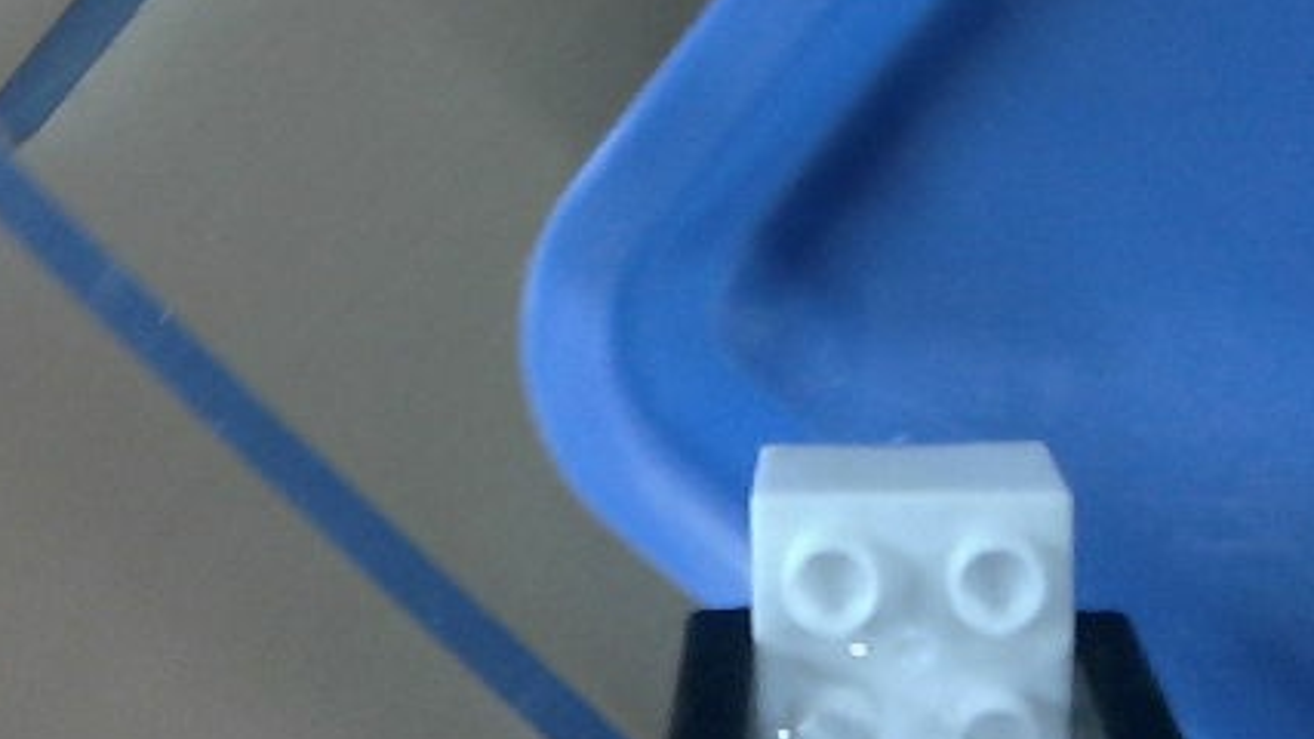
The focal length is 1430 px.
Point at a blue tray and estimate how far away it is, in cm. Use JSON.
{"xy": [1244, 96], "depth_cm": 22.7}
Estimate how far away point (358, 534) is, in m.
0.248
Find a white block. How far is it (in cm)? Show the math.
Location: (915, 598)
Edge pixels: (755, 626), (1072, 622)
Size in the image = sqrt((1072 - 755)^2 + (626 - 622)^2) = 317 px
Actual size: about 3.2 cm
Depth = focal length * actual size / size in the image = 1430 * 3.2 / 317 = 14.4 cm
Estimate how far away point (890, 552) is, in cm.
14.5
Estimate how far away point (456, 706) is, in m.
0.248
